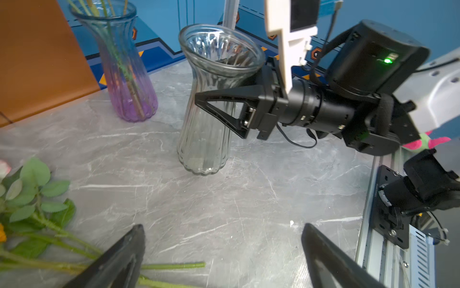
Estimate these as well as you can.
### Would the vase at [224, 56] remain out ahead of the end effector after it moves 0.4 meters forward?
[1] No
[2] Yes
1

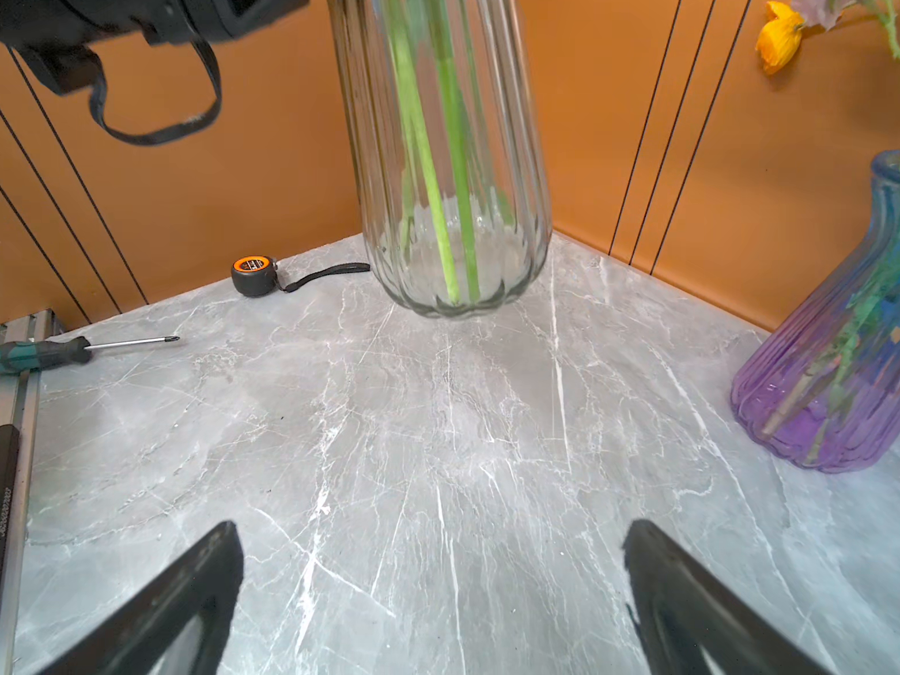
### Would the purple vase remain out ahead of the end effector after it moves 0.09 meters forward?
[1] Yes
[2] No
1

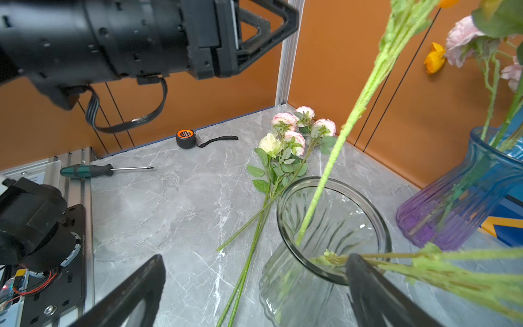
### Would the purple-blue vase remain out ahead of the end effector after it moves 0.3 meters forward?
[1] No
[2] Yes
1

